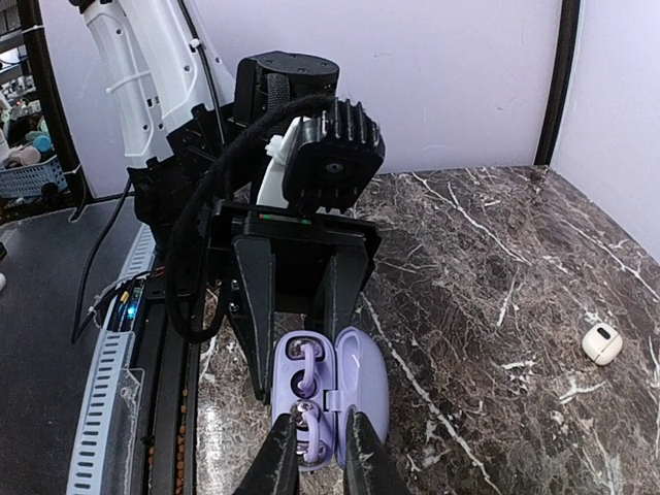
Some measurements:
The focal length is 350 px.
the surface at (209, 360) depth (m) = 0.33
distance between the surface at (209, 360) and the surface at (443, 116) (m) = 0.60
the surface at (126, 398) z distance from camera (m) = 0.29
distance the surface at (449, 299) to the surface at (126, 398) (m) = 0.36
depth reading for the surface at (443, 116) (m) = 0.64
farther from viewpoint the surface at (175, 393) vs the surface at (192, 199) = surface at (175, 393)
